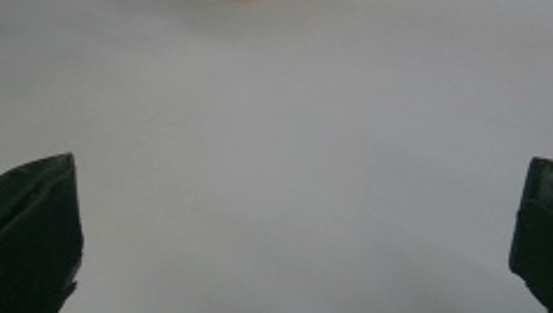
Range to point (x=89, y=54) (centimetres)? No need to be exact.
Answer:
30 cm
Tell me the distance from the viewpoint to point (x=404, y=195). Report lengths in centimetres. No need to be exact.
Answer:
21 cm
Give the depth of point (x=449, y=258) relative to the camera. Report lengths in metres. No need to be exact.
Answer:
0.19 m
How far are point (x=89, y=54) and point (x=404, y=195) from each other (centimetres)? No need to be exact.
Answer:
21 cm
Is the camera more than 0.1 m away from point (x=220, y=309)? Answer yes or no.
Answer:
yes
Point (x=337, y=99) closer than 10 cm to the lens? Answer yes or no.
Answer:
no
